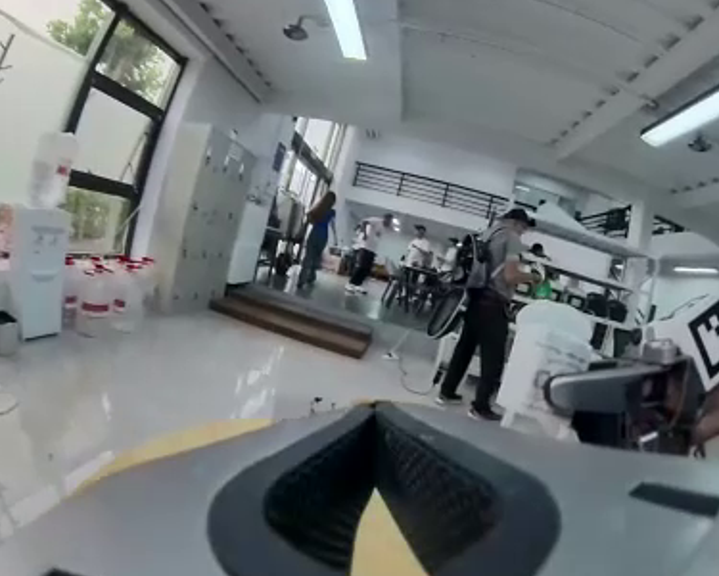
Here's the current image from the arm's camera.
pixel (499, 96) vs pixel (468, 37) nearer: pixel (468, 37)
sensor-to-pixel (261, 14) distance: 1.88m
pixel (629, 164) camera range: 2.45m
